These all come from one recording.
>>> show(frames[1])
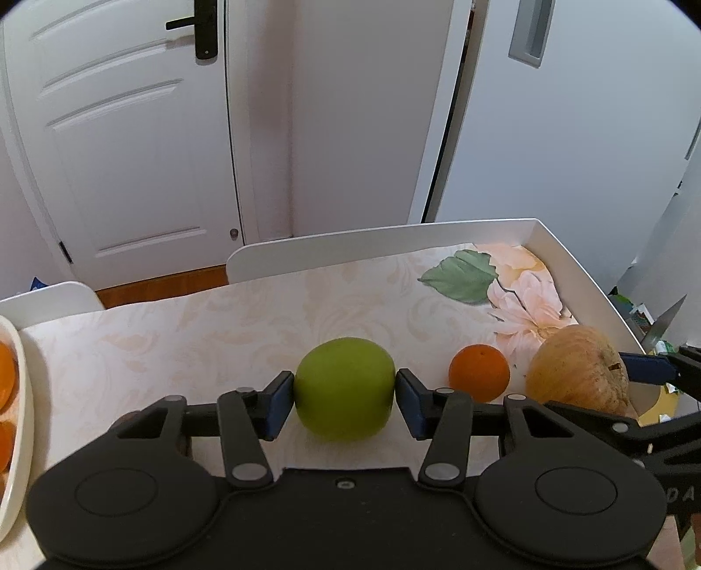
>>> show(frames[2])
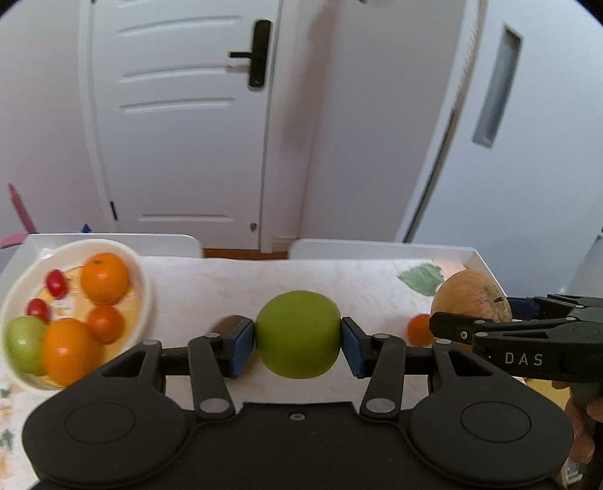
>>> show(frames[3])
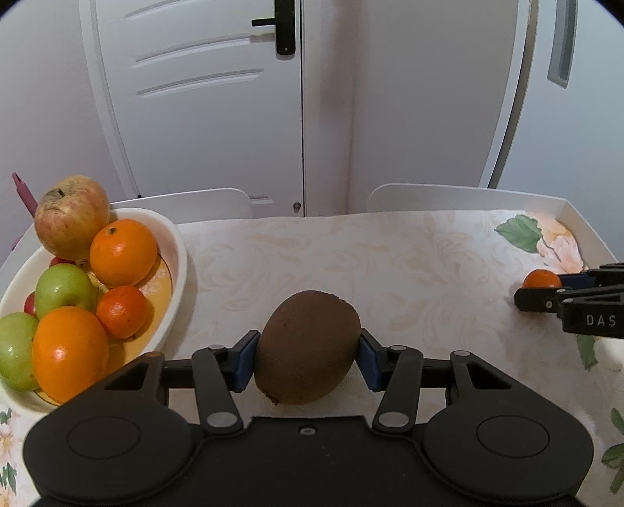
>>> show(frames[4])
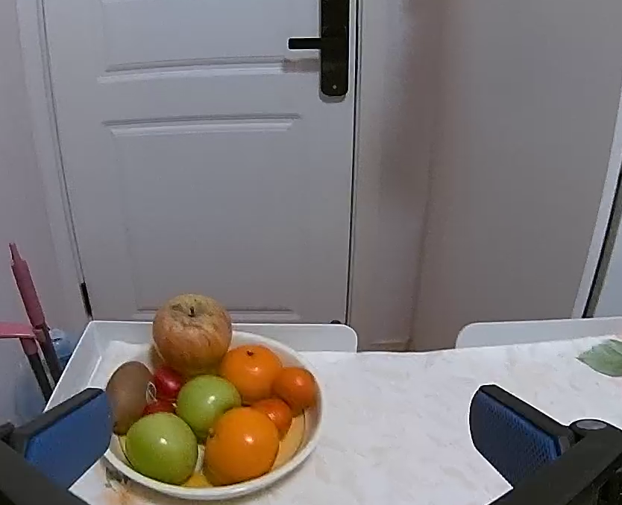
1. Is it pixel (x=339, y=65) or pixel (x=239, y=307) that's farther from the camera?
Pixel (x=239, y=307)
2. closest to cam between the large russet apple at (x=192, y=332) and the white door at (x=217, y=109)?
The large russet apple
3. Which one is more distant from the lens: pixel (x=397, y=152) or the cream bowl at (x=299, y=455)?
Pixel (x=397, y=152)
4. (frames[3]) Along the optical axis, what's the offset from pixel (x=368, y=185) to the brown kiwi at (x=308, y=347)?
-31 inches
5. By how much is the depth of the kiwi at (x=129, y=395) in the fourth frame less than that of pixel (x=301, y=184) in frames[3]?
30 inches
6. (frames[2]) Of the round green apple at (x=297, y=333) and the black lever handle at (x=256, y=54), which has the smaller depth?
The round green apple
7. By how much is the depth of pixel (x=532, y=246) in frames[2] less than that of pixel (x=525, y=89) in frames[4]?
10 inches
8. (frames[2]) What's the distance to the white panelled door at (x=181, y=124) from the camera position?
38 inches
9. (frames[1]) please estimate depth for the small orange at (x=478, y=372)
7 inches
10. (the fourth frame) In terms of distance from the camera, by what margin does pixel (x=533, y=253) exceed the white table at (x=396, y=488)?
14 inches
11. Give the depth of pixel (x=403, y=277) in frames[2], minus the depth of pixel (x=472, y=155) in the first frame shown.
2 inches
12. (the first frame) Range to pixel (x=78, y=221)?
34 inches
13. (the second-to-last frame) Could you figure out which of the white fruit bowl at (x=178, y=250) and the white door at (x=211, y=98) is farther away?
The white door
